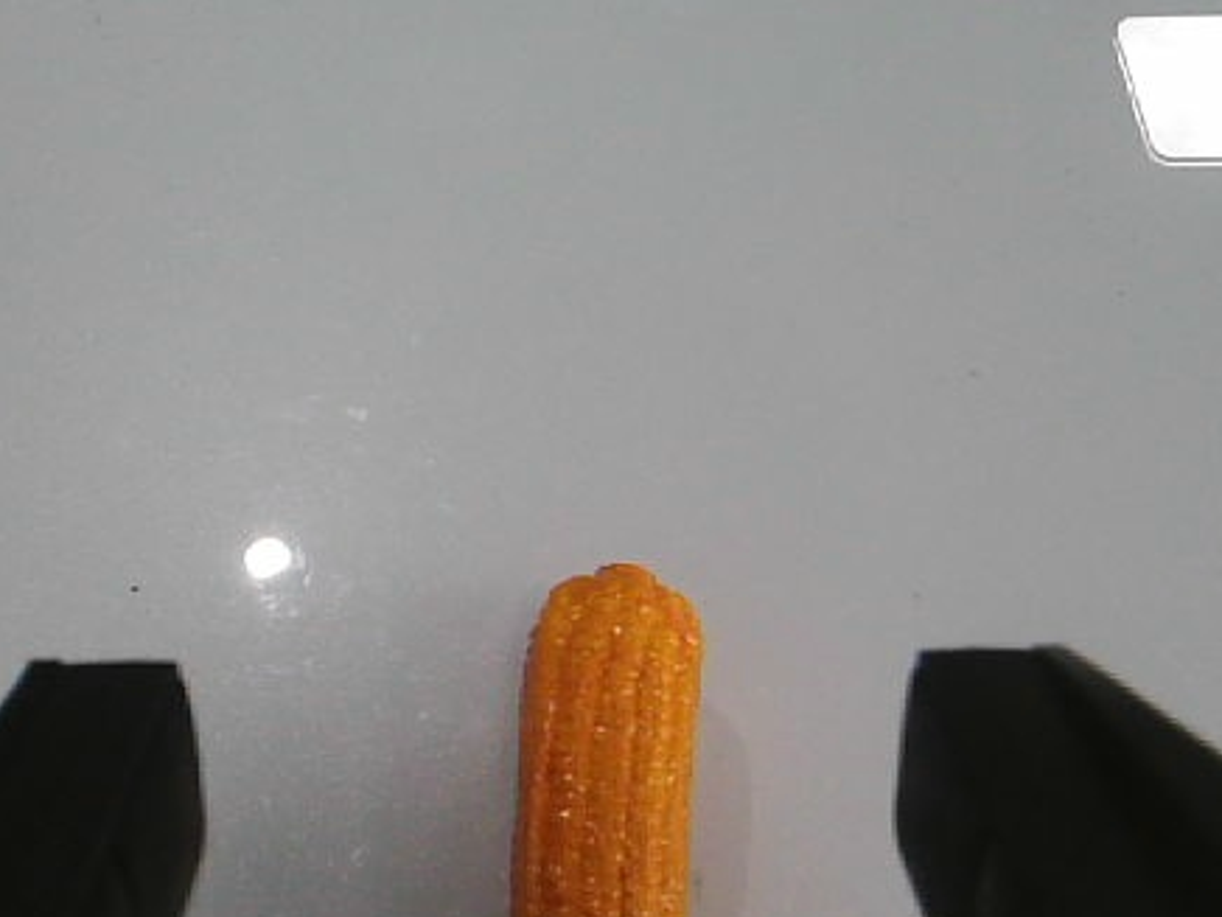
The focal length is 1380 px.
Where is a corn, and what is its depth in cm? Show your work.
Location: (612, 696)
Edges: (517, 823), (687, 833)
Apparent span = sqrt((687 - 517)**2 + (833 - 823)**2) = 170 px
Physical span ~ 4.1 cm
Distance = focal length * physical span / apparent span = 1380 * 4.1 / 170 = 33.3 cm
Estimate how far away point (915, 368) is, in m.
0.449
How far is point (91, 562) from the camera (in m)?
0.423
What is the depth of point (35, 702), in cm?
10.4
